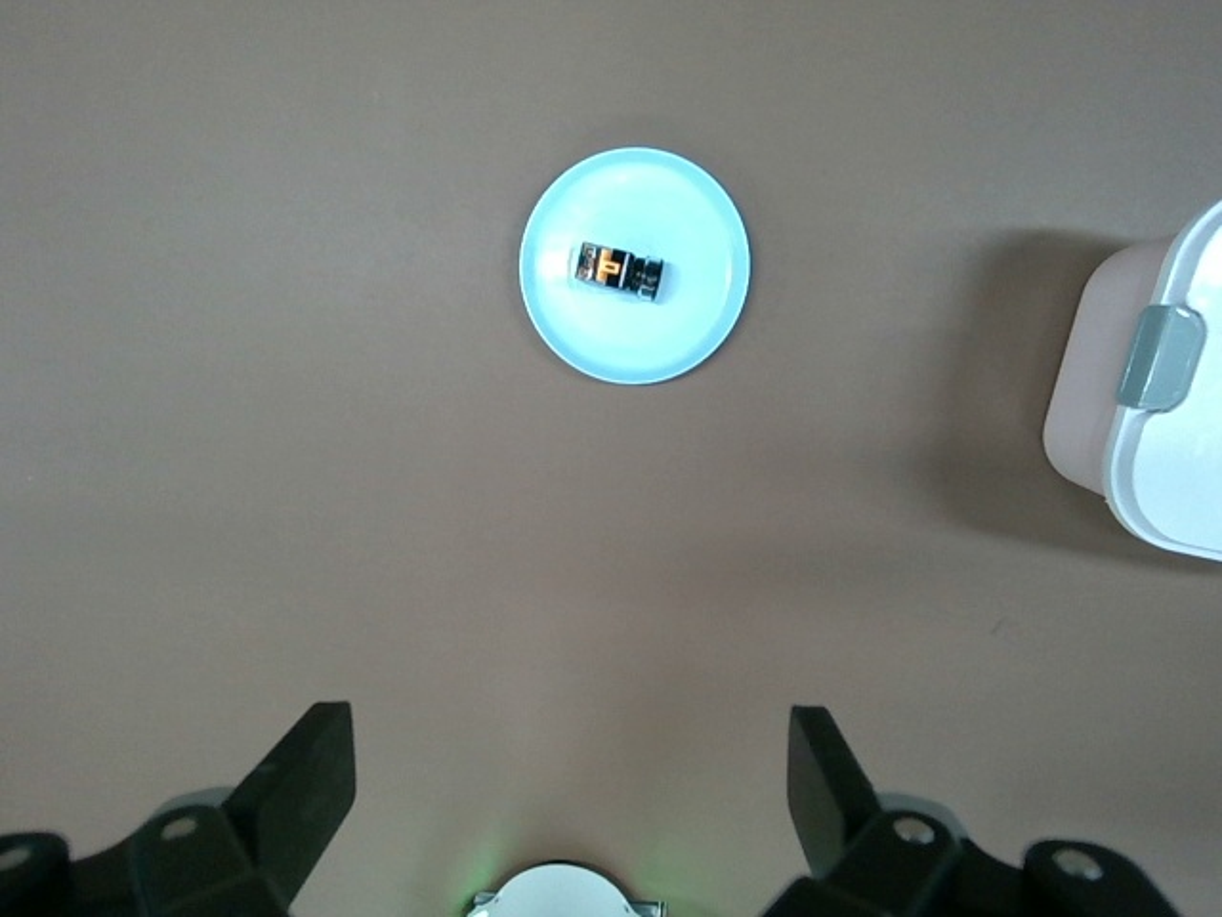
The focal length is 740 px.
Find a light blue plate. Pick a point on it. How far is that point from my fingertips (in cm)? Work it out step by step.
Where the fingertips would meet: at (570, 746), depth: about 16.4 cm
Light blue plate: at (646, 201), depth: about 59.6 cm
Forward = object depth - fingertip depth = 59.6 - 16.4 = 43.2 cm
Right of the fingertips: about 3.4 cm
Down from the fingertips: about -27.6 cm
Total distance = sqrt(forward^2 + right^2 + down^2) = sqrt(43.2^2 + 3.4^2 + (-27.6)^2) = 51.4 cm
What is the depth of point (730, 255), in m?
0.598
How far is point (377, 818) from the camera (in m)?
0.715
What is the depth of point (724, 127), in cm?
59.2
